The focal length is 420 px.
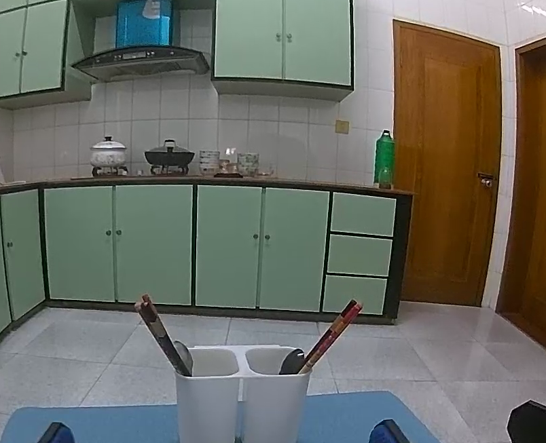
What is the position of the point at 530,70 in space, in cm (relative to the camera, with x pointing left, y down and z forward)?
(-187.7, -119.7, 248.6)

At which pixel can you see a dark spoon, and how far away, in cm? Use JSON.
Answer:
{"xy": [291, 360], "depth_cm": 46.5}

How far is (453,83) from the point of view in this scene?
266.0 cm

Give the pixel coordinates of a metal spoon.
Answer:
(183,355)

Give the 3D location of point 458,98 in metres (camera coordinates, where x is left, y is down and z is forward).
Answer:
(-1.314, -0.922, 2.678)

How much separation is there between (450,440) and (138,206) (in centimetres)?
188.4

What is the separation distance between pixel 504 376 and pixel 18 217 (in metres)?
2.627

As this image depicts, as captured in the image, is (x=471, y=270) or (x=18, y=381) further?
(x=471, y=270)

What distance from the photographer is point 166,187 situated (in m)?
2.193

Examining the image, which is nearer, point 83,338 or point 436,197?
point 83,338

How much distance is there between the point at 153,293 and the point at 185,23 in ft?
5.913

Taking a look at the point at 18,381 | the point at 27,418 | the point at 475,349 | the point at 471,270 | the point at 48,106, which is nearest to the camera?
the point at 27,418

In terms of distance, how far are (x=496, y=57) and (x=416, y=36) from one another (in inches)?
25.77

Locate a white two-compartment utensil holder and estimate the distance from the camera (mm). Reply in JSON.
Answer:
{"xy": [242, 403], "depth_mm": 442}

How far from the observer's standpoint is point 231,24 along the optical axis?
7.134ft

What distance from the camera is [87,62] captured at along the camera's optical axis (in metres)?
2.165

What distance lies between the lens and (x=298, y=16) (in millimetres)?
2179

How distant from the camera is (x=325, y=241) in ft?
7.392

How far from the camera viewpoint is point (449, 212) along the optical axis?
109.35 inches

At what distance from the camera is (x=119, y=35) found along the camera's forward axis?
90.21 inches
